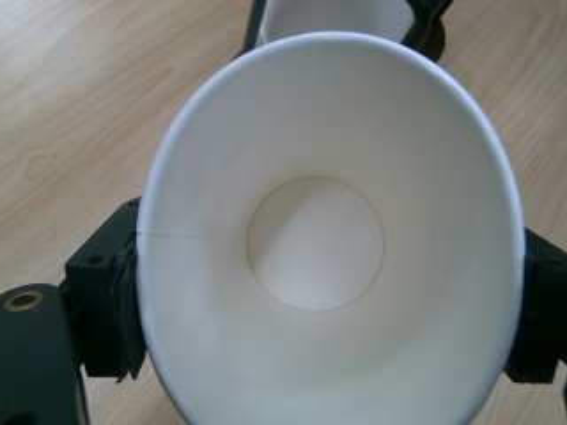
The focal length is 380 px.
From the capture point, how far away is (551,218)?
0.890 ft

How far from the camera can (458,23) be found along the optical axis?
330mm

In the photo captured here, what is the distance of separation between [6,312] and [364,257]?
9.6cm

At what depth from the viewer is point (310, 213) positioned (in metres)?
0.129

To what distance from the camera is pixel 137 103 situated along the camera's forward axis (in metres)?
0.233

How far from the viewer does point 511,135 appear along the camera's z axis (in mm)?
293

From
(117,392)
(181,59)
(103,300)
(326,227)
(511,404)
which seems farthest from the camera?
(181,59)

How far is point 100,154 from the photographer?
0.215 meters

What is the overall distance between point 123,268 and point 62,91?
206 millimetres

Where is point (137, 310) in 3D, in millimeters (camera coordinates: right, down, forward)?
(-29, 19, 73)

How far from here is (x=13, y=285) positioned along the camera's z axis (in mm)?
181

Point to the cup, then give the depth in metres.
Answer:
[330,238], 0.128 metres

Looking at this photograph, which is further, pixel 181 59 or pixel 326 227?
pixel 181 59

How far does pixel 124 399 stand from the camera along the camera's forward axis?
0.172 metres

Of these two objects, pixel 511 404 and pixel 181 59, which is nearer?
pixel 511 404

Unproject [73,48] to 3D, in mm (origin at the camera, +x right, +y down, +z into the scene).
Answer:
(-136, -106, 238)

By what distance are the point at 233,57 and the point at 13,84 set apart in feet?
0.454

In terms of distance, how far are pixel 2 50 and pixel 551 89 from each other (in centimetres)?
40.5
